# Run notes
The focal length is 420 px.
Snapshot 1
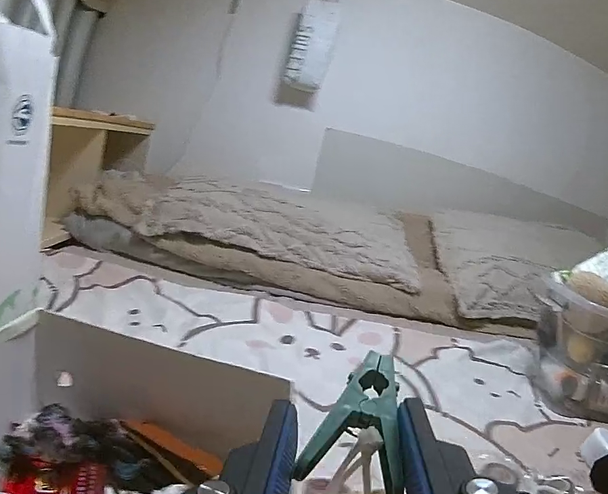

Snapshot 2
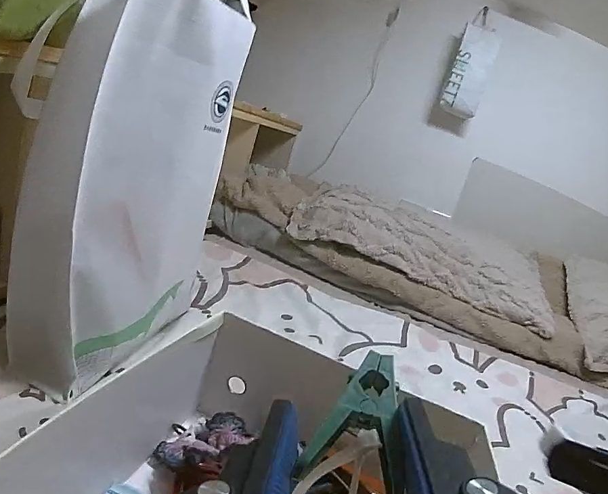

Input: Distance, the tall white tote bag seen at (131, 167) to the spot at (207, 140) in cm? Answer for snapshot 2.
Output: 9.4 centimetres
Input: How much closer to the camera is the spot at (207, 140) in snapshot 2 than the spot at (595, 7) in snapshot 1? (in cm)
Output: 45.8 centimetres
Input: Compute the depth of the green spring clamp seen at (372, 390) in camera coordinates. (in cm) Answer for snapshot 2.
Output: 12.1 centimetres
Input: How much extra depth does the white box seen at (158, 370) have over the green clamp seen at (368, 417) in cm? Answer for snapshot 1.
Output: 23.6 centimetres
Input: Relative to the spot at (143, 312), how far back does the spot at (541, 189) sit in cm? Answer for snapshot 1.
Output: 69.1 centimetres
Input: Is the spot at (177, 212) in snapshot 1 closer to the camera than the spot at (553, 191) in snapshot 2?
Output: yes
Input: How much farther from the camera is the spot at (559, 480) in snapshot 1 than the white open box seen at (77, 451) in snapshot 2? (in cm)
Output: 15.5 centimetres
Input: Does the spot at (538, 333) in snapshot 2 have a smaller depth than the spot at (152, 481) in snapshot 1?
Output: no
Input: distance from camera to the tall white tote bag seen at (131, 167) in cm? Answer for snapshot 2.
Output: 32.5 centimetres
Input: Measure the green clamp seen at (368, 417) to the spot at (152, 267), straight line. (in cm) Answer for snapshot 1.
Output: 79.1 centimetres
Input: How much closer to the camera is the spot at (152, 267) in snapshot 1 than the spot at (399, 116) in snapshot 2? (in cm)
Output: 43.2 centimetres
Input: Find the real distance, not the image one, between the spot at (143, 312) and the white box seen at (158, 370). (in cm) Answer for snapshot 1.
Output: 31.8 centimetres
